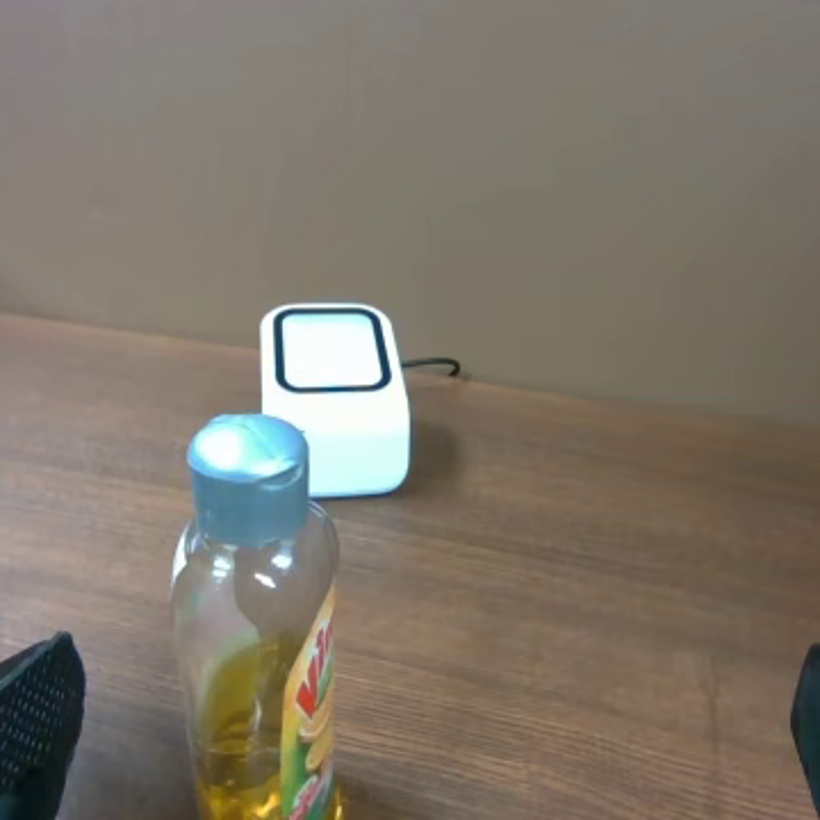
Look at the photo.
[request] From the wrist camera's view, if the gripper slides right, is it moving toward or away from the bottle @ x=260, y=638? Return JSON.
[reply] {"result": "away from"}
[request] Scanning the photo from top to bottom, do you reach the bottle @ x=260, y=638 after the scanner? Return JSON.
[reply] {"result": "yes"}
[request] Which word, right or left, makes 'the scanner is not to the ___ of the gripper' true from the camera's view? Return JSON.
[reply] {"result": "right"}
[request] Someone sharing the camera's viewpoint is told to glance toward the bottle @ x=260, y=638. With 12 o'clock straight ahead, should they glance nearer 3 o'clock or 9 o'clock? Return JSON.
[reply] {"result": "9 o'clock"}
